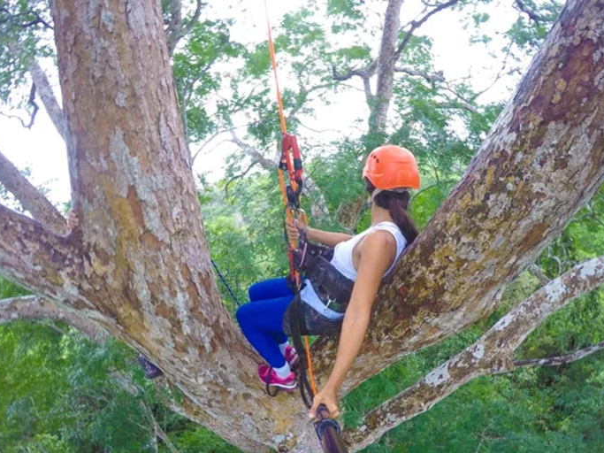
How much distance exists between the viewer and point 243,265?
20.7 ft

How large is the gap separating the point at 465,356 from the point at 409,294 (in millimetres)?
2139

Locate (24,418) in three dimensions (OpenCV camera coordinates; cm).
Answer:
(-322, 222, 750)

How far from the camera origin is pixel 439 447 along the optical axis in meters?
7.18

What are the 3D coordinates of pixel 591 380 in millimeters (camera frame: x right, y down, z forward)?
(4643, 2478, 10198)

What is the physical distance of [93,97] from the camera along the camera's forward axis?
2.42 meters

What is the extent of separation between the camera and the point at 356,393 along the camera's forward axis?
555 centimetres

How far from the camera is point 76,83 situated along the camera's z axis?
2.43 m

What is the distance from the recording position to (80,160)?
248cm

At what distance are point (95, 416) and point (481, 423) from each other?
4.45m

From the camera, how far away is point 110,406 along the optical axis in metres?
6.10

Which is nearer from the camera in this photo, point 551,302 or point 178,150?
point 178,150

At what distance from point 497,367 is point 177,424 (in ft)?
20.1

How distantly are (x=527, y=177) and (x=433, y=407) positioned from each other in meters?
5.77

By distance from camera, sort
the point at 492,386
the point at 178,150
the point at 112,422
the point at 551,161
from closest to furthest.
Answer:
the point at 551,161, the point at 178,150, the point at 112,422, the point at 492,386

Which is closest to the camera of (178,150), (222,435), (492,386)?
(178,150)

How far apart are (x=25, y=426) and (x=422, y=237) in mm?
6915

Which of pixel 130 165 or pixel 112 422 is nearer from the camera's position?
pixel 130 165

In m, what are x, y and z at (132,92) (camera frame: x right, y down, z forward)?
(-0.64, -0.51, 2.43)

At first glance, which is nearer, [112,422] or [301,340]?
[301,340]

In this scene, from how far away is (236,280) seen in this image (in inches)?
249

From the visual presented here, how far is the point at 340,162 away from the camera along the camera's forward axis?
5.79 m

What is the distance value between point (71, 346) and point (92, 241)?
394cm
